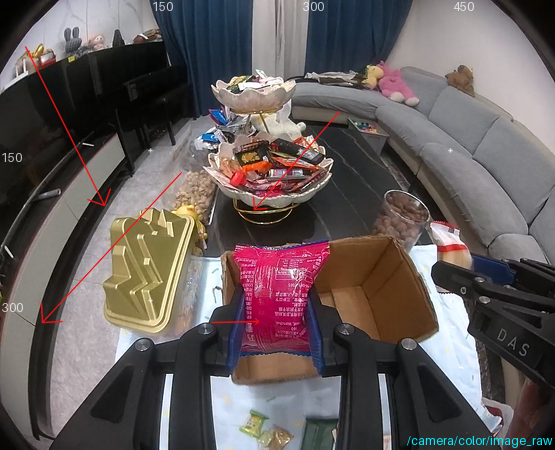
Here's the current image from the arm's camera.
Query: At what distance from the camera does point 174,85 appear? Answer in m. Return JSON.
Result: {"result_m": 1.562}
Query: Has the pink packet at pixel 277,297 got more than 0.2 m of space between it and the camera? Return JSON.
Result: {"result": false}
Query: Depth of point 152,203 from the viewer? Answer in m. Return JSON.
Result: {"result_m": 1.143}
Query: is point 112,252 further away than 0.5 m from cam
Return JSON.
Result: {"result": false}
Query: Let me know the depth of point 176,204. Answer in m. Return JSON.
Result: {"result_m": 0.458}
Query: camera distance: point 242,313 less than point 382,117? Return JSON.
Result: {"result": true}
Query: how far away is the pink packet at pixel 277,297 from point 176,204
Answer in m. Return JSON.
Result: {"result_m": 0.439}
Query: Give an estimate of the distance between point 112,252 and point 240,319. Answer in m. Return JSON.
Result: {"result_m": 0.235}
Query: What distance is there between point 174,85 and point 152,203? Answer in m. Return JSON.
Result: {"result_m": 1.390}
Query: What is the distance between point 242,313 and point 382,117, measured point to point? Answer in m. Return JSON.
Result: {"result_m": 1.800}
